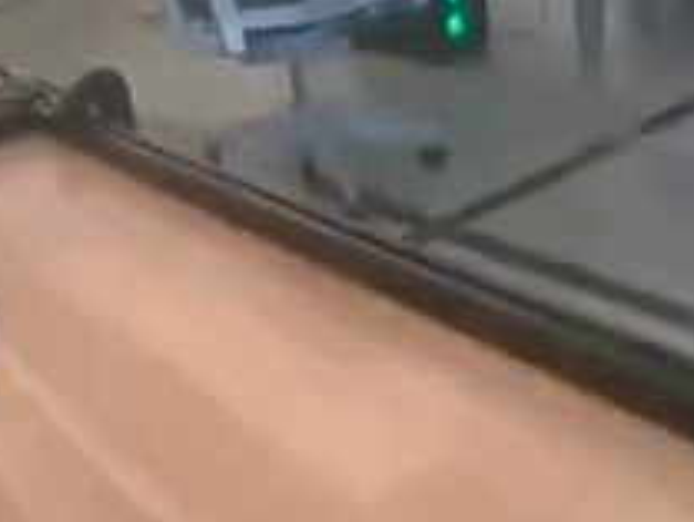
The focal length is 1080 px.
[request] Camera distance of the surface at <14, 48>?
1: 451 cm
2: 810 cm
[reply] 1
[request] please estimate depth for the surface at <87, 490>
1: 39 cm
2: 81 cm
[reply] 1
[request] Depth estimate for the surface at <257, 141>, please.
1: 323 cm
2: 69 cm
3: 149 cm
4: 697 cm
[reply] 1
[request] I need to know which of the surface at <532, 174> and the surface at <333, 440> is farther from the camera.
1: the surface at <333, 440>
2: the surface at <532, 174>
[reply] 2
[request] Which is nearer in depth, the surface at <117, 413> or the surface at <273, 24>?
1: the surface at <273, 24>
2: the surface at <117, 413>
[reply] 2
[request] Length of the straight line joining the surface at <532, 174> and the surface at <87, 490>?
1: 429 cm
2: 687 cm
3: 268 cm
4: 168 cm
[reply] 3
